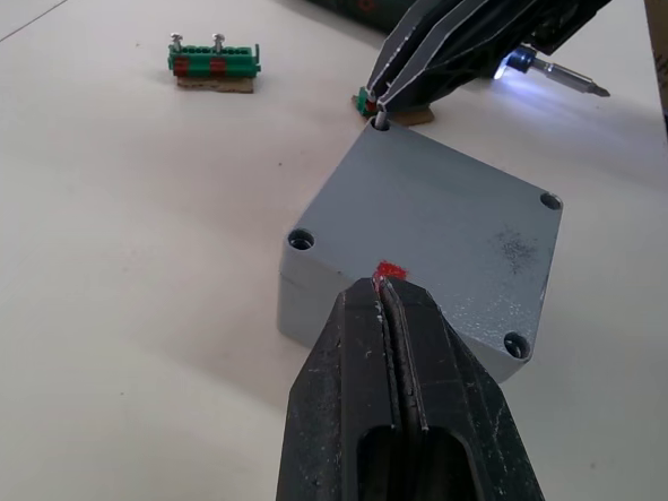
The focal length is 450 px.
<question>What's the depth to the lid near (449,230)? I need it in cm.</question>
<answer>approx. 14.0 centimetres</answer>
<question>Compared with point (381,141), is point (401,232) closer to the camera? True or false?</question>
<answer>true</answer>
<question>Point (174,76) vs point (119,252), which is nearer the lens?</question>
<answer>point (119,252)</answer>
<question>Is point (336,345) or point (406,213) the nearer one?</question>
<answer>point (336,345)</answer>
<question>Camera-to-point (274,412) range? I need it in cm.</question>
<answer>approx. 15.3 centimetres</answer>
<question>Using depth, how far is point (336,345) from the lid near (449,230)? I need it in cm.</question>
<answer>approx. 8.1 centimetres</answer>
